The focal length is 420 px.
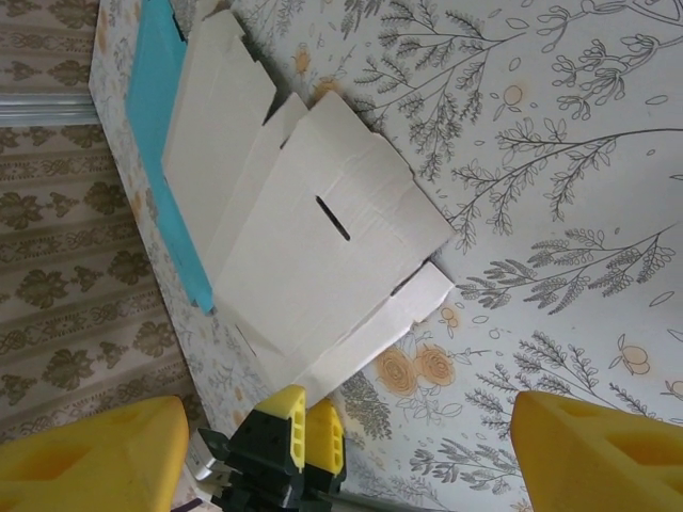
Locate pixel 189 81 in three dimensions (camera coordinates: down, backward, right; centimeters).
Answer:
(-16.8, -40.0, -15.0)

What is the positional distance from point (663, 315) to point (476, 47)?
0.150 metres

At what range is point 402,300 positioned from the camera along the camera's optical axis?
277 millimetres

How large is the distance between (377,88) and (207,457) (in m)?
0.321

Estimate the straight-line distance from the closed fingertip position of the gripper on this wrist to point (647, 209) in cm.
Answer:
15.6

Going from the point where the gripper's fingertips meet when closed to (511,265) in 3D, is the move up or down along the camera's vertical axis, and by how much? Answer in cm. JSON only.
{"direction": "up", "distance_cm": 3.1}

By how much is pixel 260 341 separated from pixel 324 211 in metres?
0.173

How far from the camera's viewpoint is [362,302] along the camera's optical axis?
0.966 feet

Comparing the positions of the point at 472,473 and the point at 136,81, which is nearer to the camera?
the point at 472,473

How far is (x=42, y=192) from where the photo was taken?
2.392ft

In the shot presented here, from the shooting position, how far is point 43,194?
72.8cm

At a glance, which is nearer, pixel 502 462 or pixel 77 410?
pixel 502 462

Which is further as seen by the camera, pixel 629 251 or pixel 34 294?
pixel 34 294

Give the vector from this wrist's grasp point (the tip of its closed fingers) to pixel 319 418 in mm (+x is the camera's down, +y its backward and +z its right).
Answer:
(112, -282, -24)

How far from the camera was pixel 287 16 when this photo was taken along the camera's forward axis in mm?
305

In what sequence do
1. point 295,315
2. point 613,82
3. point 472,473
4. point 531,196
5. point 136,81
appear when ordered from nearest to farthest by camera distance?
point 613,82 → point 531,196 → point 472,473 → point 295,315 → point 136,81

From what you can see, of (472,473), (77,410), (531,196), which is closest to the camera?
(531,196)

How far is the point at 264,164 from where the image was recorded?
33.1 cm

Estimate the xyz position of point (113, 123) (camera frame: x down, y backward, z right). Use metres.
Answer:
(-0.220, -0.686, -0.384)

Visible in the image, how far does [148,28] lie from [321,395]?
0.449 m

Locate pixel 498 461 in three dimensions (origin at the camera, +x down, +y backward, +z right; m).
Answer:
(0.129, -0.259, 0.097)

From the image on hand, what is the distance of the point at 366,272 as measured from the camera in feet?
0.936

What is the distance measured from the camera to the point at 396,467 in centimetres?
34.1

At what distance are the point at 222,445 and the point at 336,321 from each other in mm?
167

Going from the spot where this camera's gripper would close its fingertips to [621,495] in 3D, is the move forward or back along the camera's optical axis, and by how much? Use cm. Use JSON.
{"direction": "back", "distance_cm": 3.4}

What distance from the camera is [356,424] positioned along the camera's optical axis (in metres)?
0.368

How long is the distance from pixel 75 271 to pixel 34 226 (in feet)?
0.326
